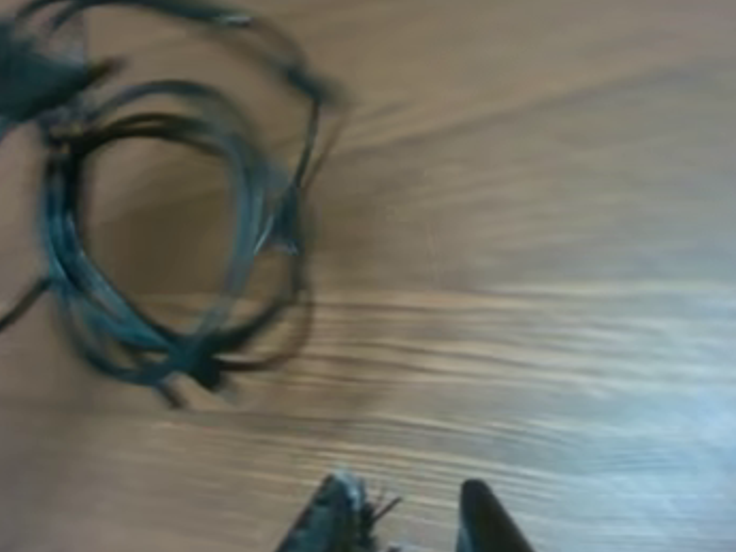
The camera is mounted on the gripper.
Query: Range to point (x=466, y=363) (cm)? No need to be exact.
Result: About 35 centimetres.
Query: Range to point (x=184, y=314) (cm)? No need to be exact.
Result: About 45 centimetres.
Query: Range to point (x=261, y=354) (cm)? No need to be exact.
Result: About 42 centimetres.
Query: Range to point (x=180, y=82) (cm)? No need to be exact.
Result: About 53 centimetres.
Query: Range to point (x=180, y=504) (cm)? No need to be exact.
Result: About 41 centimetres.
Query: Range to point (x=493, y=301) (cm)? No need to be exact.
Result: About 36 centimetres.
